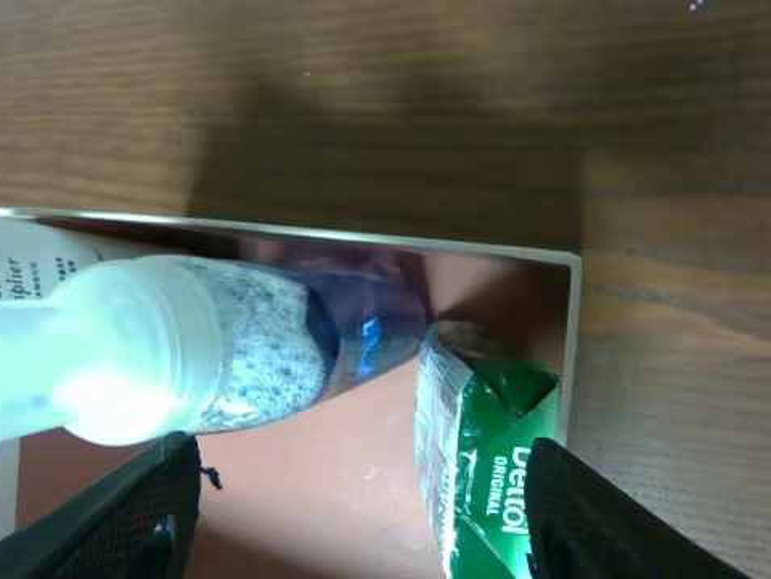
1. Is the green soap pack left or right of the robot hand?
Right.
